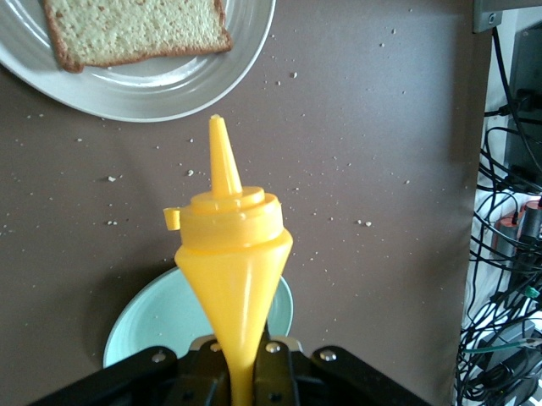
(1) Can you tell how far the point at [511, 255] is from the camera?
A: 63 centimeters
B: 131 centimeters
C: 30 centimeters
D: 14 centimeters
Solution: A: 63 centimeters
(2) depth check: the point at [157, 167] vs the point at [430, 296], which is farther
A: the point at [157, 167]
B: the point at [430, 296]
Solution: B: the point at [430, 296]
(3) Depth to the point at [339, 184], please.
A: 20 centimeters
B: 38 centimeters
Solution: B: 38 centimeters
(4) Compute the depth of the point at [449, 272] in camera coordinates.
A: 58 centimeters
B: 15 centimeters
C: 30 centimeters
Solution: A: 58 centimeters
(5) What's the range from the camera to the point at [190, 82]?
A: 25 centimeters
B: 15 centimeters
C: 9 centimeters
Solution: A: 25 centimeters
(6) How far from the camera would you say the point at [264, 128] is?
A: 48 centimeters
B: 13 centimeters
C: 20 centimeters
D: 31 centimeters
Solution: D: 31 centimeters
